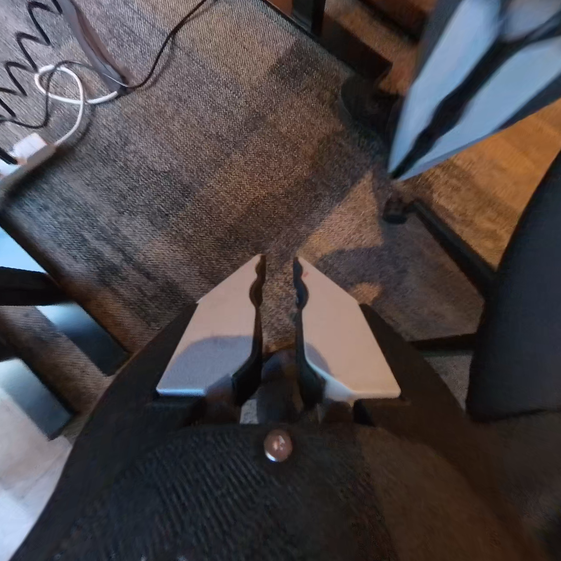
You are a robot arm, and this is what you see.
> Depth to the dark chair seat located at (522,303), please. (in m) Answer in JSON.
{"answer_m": 0.203}
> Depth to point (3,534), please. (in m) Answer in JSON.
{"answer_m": 0.562}
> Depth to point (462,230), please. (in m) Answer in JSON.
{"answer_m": 0.633}
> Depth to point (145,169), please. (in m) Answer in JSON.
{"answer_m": 0.655}
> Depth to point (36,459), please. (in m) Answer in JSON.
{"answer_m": 0.578}
